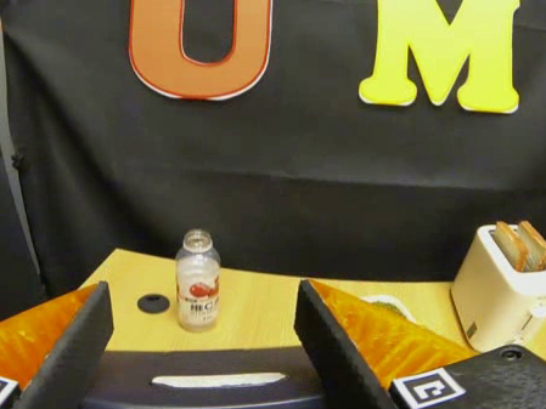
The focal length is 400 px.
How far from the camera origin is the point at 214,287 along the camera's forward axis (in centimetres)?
53.1

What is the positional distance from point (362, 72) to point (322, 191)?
25.6 centimetres

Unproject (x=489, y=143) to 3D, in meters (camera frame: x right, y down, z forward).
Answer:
(0.426, -0.110, 0.668)

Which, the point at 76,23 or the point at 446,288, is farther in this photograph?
the point at 446,288

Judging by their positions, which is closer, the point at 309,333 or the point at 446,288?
the point at 309,333

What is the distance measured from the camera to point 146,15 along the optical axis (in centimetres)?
58.1

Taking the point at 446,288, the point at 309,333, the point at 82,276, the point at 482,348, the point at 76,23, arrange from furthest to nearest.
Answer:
1. the point at 82,276
2. the point at 446,288
3. the point at 76,23
4. the point at 482,348
5. the point at 309,333

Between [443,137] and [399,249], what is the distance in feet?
0.888

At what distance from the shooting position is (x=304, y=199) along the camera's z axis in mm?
732

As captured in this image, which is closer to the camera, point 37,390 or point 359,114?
point 37,390

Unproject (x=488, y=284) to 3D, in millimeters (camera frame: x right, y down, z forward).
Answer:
(324, 152, 513)

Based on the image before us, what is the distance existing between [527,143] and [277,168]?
1.668 feet

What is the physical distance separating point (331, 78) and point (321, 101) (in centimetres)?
4.9

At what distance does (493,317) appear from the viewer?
1.561ft

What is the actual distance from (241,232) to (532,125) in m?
0.633

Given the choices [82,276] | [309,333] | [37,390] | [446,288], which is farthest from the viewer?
[82,276]

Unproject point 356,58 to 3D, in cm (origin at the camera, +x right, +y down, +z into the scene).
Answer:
(15.1, -27.6, 61.4)

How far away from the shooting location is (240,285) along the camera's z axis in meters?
0.698

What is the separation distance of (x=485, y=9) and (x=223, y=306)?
761mm

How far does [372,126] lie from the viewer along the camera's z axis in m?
0.671

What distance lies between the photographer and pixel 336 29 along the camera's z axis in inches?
23.25

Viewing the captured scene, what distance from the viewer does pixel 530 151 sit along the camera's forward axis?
2.158ft

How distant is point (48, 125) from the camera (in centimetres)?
68.3
